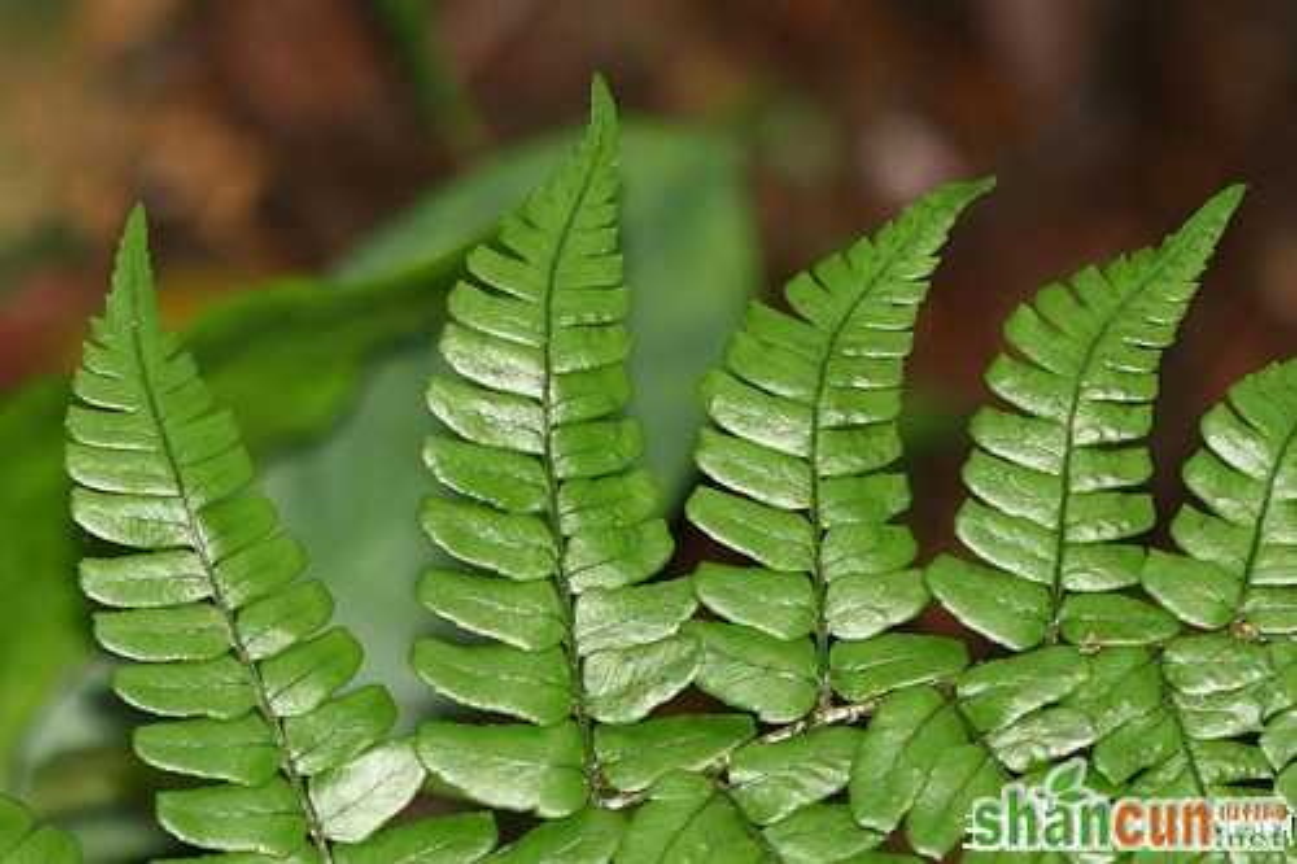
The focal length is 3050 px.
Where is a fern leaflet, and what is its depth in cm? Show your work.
Pixel: (1075, 452)
Edge pixels: (1012, 644), (1220, 193)
Apparent span = √((1220 - 1012)² + (644 - 193)²) = 497 px
Actual span ≈ 5.4 cm
Distance = focal length · actual span / apparent span = 3050 · 5.4 / 497 = 33.1 cm
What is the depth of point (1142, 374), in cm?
33.0
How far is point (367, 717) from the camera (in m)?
0.325
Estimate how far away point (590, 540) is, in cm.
32.7
